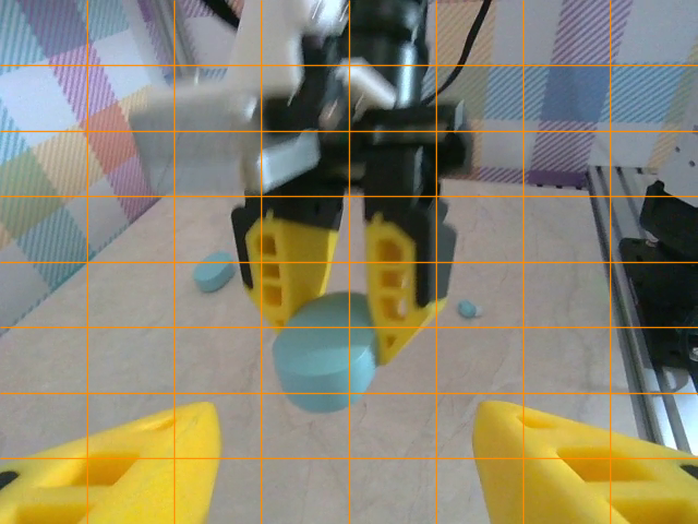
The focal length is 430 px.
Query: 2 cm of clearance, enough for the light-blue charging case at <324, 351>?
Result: No.
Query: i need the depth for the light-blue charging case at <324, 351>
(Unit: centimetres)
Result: 16.8
